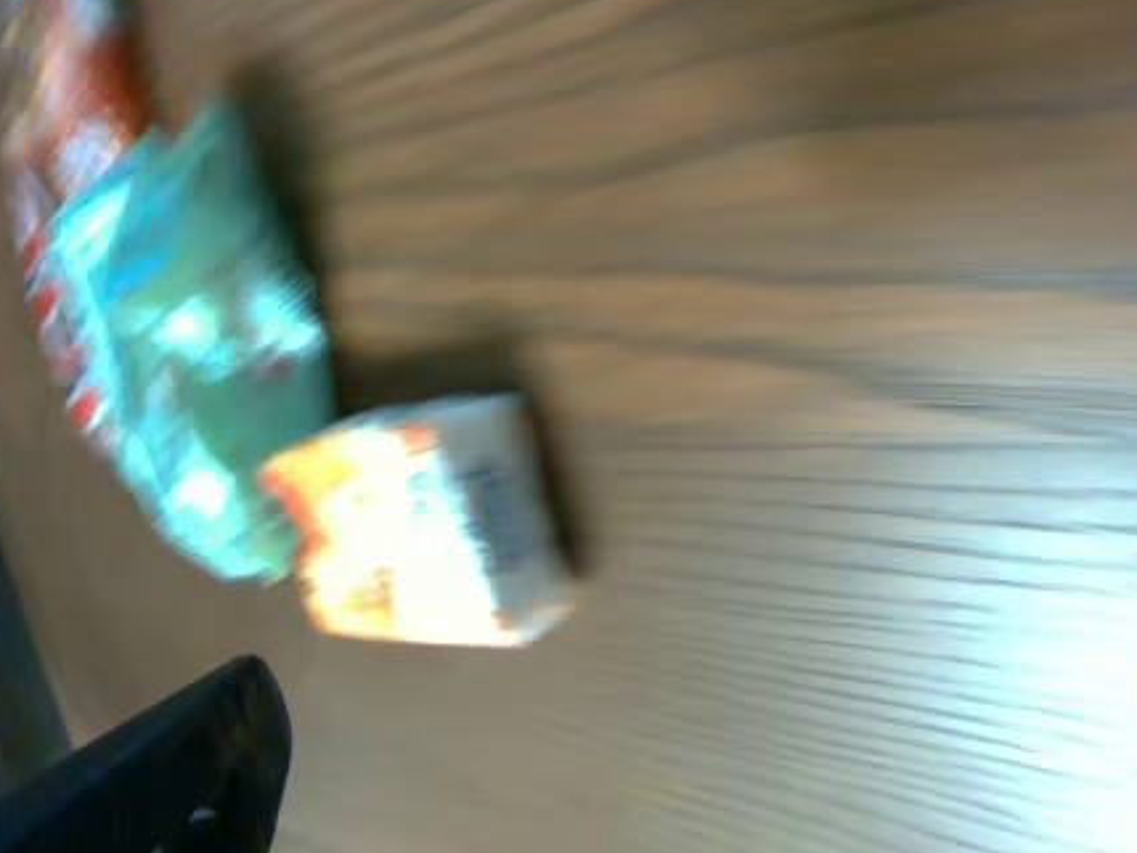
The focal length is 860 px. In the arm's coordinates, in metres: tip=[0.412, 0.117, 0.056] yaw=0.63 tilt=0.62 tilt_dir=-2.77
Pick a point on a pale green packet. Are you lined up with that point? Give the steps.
Pale green packet: at (168, 250)
Going straight down, the gripper lands at: (913, 513)
Gap right in the image ≈ -0.156 m
Gap up in the image ≈ 0.038 m
Image right, in the arm's axes = (cos(yaw), sin(yaw)) = (cos(0.63), sin(0.63)) = (0.808, 0.589)
Image up, in the arm's axes = (-sin(yaw), cos(yaw)) = (-0.589, 0.808)
Move = gap right * image right + gap up * image up = -0.156 * (0.808, 0.589) + 0.038 * (-0.589, 0.808) = (-0.148, -0.061) m
Target = tip + move = (0.412, 0.117) + (-0.148, -0.061) = (0.264, 0.056) m
Length of the move = sqrt((-0.148)^2 + (-0.061)^2) = 0.160 m
Lined up (within 0.02 m)? 0.160 >= 0.02, so no
